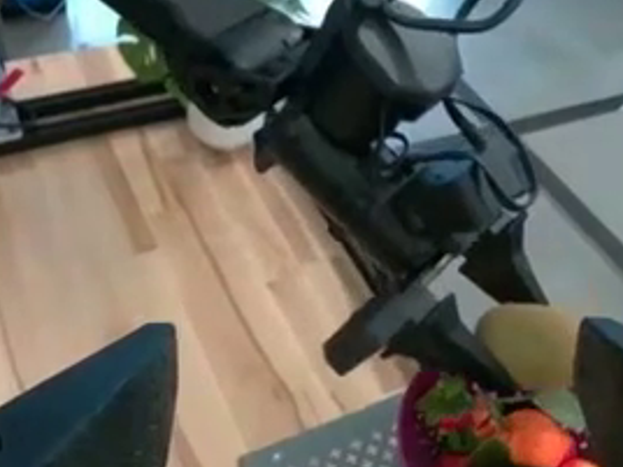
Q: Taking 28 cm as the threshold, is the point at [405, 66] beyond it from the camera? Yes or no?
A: Yes
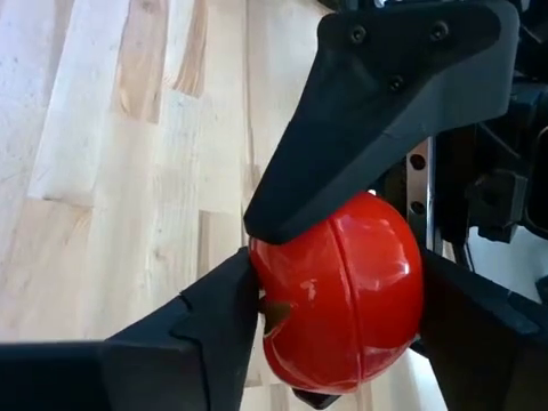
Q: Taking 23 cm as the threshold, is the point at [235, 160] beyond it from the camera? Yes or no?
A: Yes
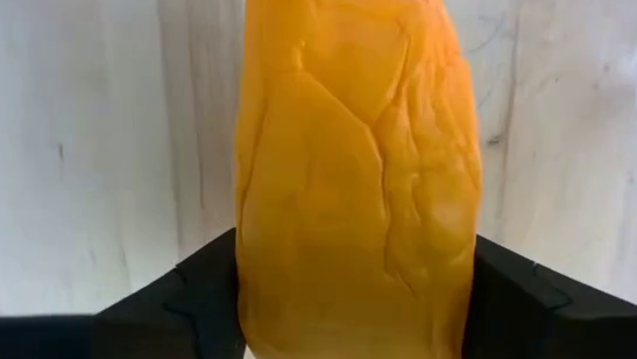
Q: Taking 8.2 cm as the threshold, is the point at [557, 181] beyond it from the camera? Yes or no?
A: Yes
